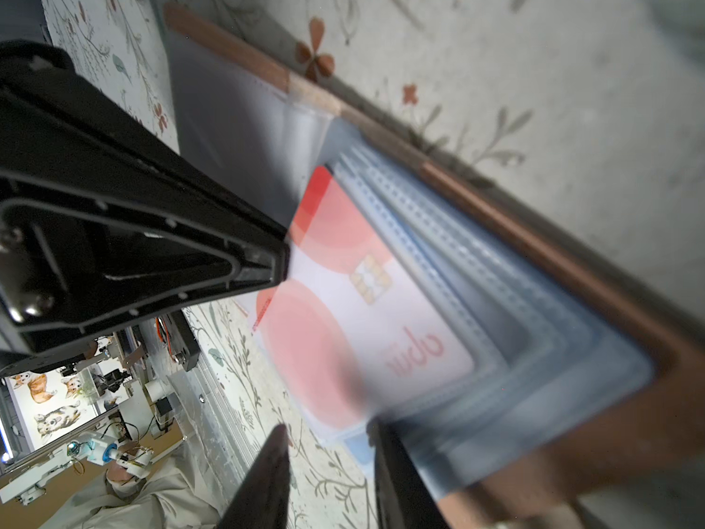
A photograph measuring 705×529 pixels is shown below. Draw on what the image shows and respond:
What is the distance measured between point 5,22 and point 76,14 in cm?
22.4

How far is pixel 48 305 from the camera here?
0.075m

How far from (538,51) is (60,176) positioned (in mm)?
92

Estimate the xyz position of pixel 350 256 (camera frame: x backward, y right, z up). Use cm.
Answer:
(-8.3, -0.1, 0.2)

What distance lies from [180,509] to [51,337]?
3.173ft

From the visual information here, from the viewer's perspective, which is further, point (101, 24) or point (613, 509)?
point (101, 24)

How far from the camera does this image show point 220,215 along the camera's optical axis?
0.277 ft

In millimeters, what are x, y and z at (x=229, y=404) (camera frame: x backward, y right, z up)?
(-272, -108, -115)

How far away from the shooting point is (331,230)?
84mm

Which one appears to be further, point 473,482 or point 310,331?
point 310,331

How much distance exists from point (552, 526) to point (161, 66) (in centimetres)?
20.9

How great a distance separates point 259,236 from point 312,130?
1.23 inches

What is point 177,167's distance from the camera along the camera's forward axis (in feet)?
0.269

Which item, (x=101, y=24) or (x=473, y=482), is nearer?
(x=473, y=482)

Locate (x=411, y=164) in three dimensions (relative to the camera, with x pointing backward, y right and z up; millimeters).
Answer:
(-68, 12, 20)

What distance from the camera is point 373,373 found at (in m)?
0.091

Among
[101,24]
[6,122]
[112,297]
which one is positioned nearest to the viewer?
[6,122]

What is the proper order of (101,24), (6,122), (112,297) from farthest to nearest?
1. (101,24)
2. (112,297)
3. (6,122)

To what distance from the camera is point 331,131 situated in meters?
0.079

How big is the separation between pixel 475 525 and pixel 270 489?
5.7 centimetres

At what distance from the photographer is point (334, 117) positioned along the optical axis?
0.253ft

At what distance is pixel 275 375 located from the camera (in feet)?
0.554

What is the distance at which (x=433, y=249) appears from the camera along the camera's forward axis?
0.067 meters
